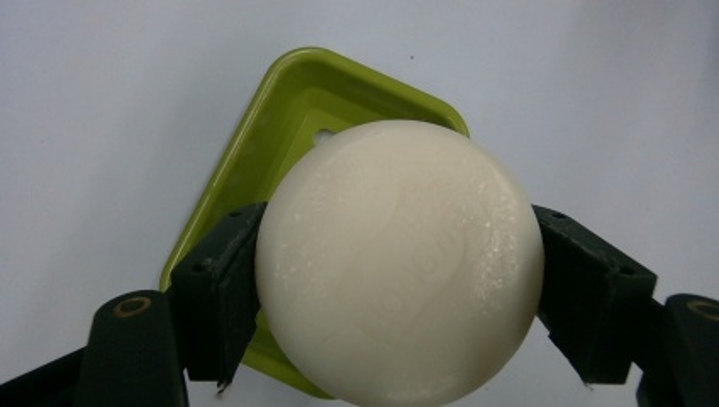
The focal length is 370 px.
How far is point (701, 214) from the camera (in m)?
0.193
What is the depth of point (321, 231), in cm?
7.7
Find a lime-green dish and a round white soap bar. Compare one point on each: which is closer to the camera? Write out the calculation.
Lime-green dish: pixel (323, 94), depth ≈ 17.9 cm
Round white soap bar: pixel (401, 260), depth ≈ 7.4 cm
Compare the depths: 7.4 < 17.9
Answer: round white soap bar
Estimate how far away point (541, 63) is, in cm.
20.3
